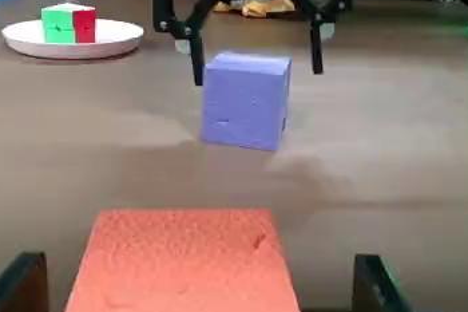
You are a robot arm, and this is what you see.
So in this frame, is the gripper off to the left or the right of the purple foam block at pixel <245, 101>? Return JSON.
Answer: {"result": "left"}
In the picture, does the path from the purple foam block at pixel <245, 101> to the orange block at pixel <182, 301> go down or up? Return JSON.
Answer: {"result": "down"}
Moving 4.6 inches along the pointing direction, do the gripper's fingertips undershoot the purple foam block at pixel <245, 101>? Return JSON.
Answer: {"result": true}
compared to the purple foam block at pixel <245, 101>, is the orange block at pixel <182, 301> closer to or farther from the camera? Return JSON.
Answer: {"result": "closer"}
